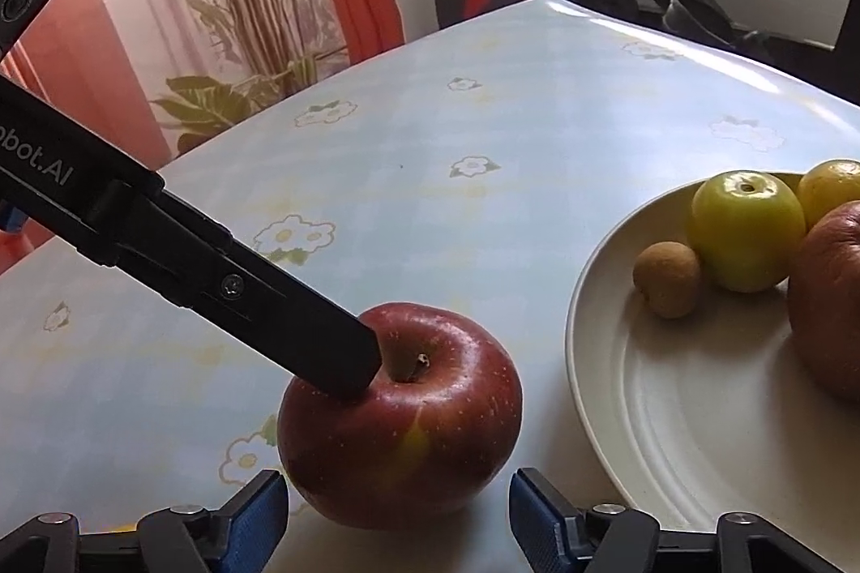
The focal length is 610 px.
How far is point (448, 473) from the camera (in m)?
0.129
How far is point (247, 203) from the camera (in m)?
0.347
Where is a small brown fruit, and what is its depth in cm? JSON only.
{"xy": [667, 271], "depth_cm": 20.2}
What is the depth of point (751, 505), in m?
0.158
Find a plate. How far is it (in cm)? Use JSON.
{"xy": [703, 414], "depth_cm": 18.4}
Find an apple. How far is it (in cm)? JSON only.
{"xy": [396, 458], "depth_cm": 12.5}
